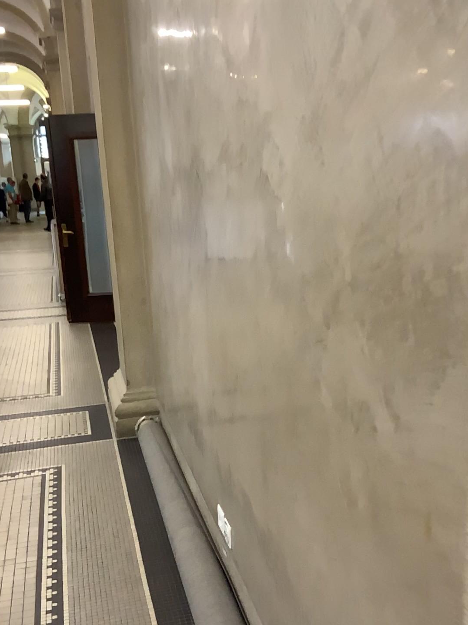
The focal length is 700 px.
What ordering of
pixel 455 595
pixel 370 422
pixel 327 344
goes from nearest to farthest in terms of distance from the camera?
pixel 455 595, pixel 370 422, pixel 327 344

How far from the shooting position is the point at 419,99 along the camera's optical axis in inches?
35.4

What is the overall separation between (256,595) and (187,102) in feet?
5.28

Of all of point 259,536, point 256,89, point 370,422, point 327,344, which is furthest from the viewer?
point 259,536

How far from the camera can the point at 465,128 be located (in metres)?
0.80

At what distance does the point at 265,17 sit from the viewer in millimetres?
1480

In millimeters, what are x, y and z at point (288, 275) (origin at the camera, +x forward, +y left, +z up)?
(1498, -118, 79)

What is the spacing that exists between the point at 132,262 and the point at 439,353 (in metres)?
3.48

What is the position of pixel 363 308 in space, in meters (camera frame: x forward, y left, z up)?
(1.13, -0.21, 0.01)

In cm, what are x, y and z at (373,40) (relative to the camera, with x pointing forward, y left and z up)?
(101, -20, 39)

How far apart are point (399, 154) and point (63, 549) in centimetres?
249

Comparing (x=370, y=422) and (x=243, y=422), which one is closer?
(x=370, y=422)

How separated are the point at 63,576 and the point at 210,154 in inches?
68.2

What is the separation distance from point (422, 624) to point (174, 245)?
2.15m

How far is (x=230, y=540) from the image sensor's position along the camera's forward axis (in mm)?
2353

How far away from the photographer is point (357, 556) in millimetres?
1236

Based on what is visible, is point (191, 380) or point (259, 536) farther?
point (191, 380)

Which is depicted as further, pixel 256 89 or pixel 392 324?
pixel 256 89

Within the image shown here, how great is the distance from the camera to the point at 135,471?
3.69 meters

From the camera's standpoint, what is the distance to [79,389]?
495 centimetres

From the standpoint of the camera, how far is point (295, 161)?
138 centimetres

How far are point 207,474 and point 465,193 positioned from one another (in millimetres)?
2027

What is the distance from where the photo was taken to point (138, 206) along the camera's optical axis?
3.77 metres
